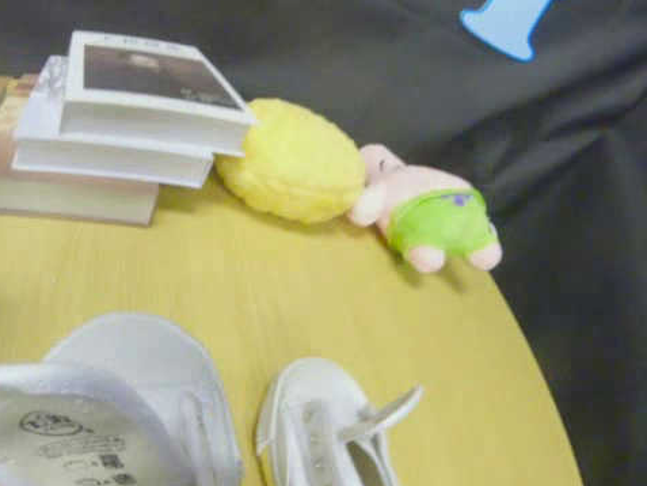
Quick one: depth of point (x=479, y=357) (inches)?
19.3 inches
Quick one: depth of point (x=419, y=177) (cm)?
57.5 centimeters
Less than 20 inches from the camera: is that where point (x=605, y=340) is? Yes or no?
no
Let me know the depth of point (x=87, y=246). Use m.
0.329 meters
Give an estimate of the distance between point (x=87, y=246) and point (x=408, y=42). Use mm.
707 millimeters
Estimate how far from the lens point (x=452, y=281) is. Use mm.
588 millimeters
